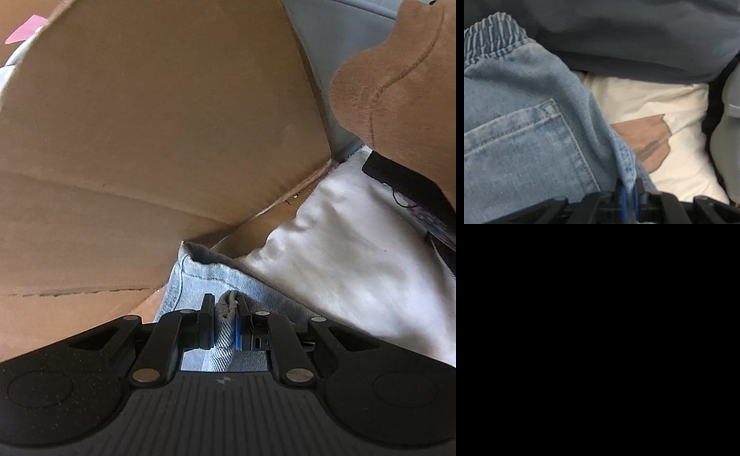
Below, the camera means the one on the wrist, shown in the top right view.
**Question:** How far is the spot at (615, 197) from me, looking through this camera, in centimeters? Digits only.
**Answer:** 10.7

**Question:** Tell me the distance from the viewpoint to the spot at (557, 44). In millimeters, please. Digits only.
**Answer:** 209

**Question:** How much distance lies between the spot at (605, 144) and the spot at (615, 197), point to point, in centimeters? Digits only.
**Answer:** 4.6

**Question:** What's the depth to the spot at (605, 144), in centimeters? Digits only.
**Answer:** 14.6

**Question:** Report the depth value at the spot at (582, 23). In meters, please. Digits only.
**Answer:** 0.188

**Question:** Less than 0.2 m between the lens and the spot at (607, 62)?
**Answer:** No.

